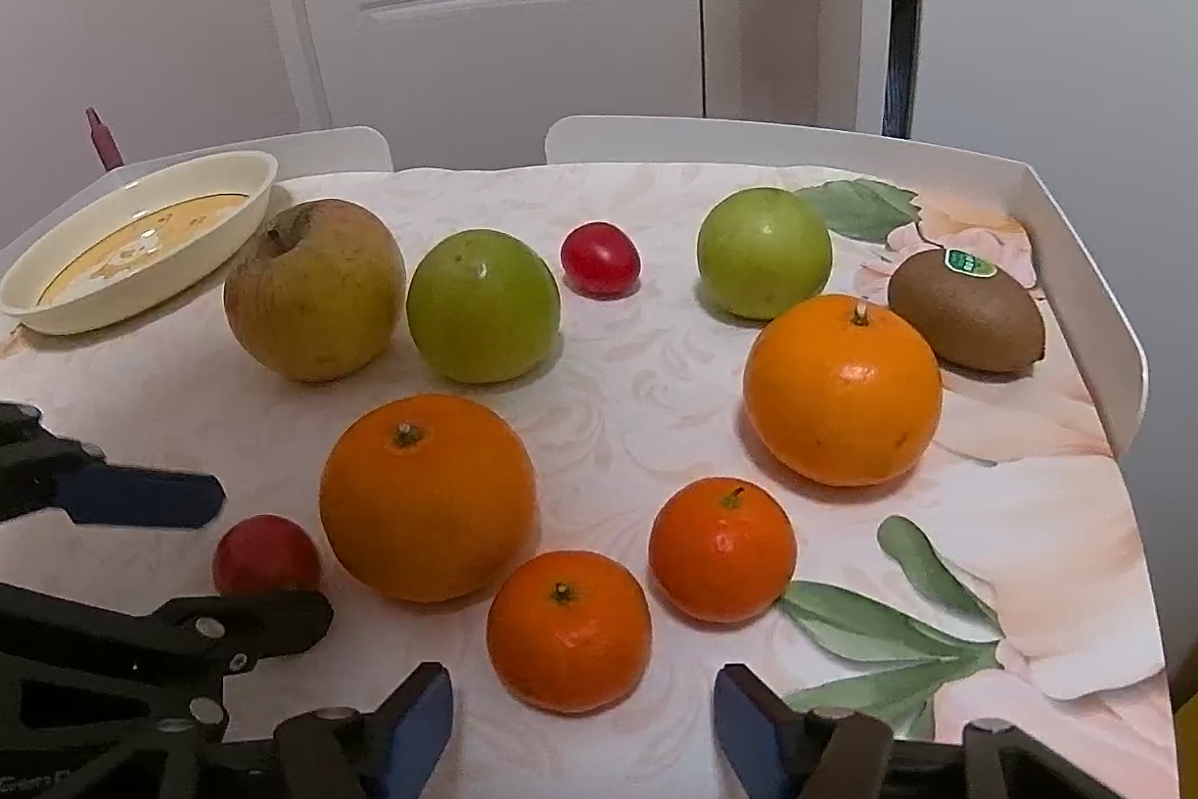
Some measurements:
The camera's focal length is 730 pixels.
Taking depth into account, the red fruit near (598, 255) and the plate near (136, 246) are thirty-three centimetres apart.
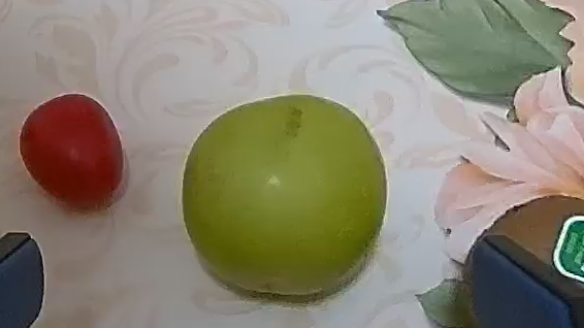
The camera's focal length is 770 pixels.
Taking depth into account, the small red fruit near (66, 142) and the green apple near (284, 179) are seven centimetres apart.
